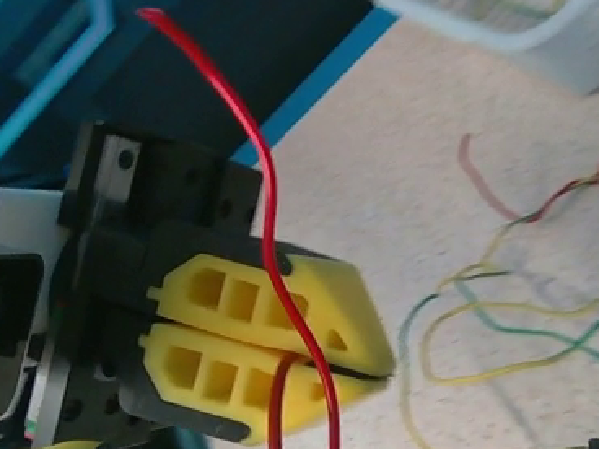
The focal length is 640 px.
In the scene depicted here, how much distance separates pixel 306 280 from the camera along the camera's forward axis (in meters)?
0.165

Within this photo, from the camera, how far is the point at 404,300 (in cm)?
48.7

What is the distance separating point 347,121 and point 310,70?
15.4 cm

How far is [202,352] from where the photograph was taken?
0.556ft

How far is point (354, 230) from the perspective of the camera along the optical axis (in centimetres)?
57.0

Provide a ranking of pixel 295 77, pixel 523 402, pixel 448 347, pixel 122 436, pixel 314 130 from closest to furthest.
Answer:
pixel 122 436 < pixel 523 402 < pixel 448 347 < pixel 314 130 < pixel 295 77

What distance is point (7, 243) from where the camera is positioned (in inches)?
6.56

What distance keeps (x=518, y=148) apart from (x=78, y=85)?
0.479m

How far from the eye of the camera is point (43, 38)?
681 millimetres

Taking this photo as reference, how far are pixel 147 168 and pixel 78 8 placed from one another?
551 millimetres

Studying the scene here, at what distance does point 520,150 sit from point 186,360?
387mm

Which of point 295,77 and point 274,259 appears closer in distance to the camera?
point 274,259

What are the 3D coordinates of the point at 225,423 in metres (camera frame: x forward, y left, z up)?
(0.167, 0.019, -0.052)

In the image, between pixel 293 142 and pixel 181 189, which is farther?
pixel 293 142

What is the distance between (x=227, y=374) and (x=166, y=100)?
2.058ft

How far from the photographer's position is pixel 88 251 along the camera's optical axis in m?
0.180

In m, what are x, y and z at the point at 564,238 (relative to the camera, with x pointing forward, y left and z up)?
(0.420, -0.179, -0.009)

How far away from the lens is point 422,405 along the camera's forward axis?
0.424 metres

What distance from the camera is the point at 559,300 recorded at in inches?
15.71

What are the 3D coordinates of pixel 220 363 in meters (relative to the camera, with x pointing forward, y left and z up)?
(0.169, 0.021, -0.037)

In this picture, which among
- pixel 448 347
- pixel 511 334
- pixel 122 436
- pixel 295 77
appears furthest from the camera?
pixel 295 77

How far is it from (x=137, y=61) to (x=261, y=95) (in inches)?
5.93

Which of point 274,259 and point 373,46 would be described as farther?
point 373,46
